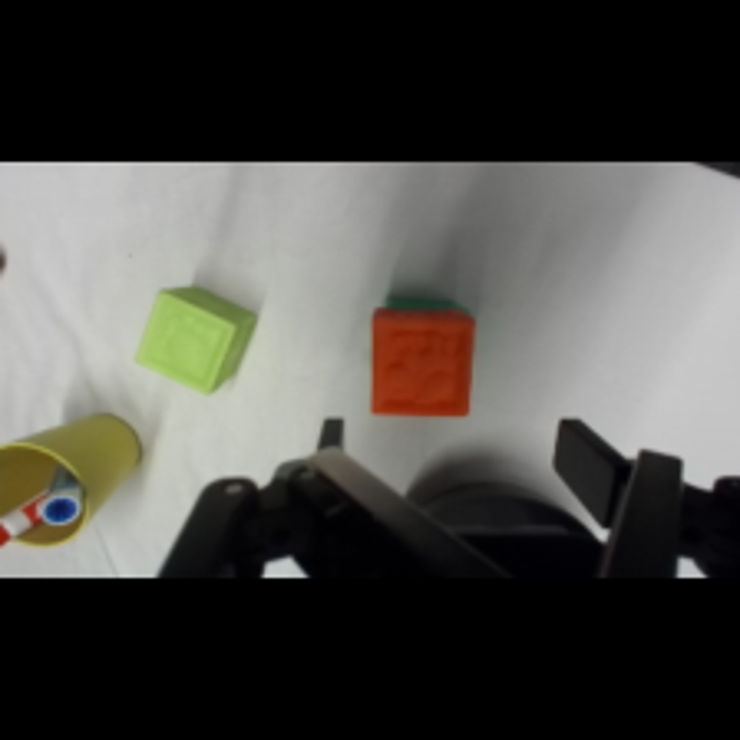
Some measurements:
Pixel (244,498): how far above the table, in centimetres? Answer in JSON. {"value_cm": 23}
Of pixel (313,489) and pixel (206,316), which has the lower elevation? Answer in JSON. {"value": "pixel (206,316)"}
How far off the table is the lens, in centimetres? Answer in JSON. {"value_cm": 31}
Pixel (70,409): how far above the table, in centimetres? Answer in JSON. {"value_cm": 0}
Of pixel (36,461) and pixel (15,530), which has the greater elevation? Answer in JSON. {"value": "pixel (15,530)"}
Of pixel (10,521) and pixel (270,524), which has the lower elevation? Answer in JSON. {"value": "pixel (10,521)"}
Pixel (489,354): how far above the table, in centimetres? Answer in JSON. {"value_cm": 0}
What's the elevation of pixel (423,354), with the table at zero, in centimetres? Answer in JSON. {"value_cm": 10}
